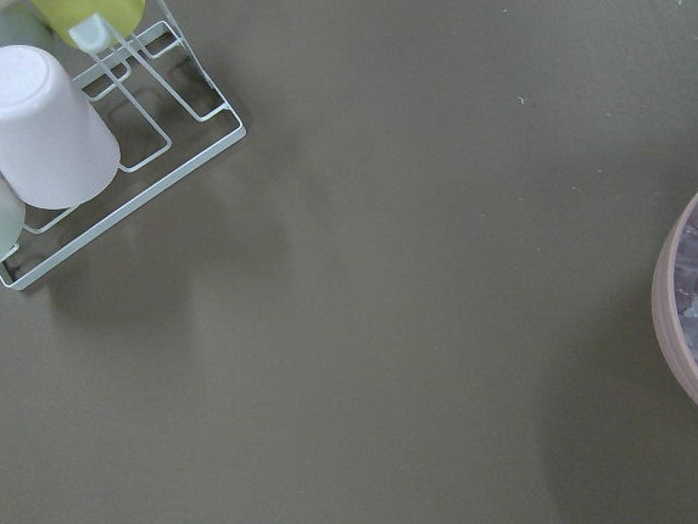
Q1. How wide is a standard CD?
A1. A standard CD is about 12 centimetres across.

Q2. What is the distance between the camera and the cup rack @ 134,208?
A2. The cup rack @ 134,208 sits about 0.459 meters away.

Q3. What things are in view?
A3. A pale wire rack holding cups and part of a round pink container are on a grey-brown surface.

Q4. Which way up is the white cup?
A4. The white cup is upside down.

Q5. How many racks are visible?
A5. One

